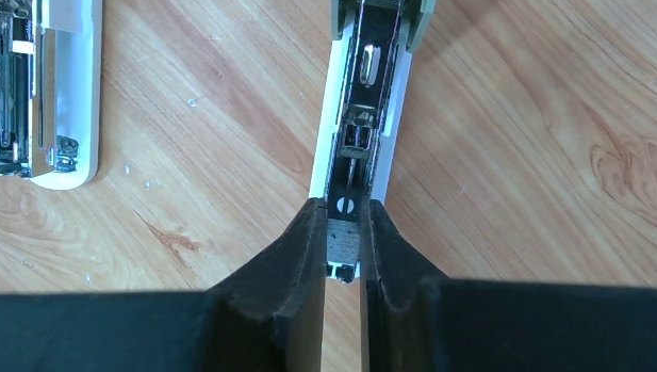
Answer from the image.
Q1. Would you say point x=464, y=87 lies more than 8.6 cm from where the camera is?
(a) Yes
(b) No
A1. (a) Yes

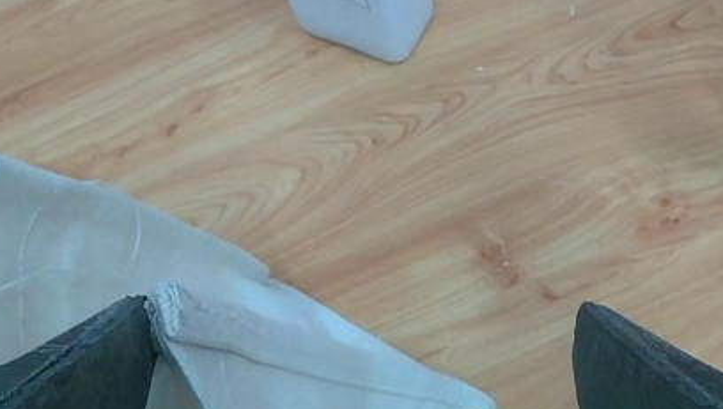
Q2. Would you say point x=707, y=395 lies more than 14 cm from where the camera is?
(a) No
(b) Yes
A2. (a) No

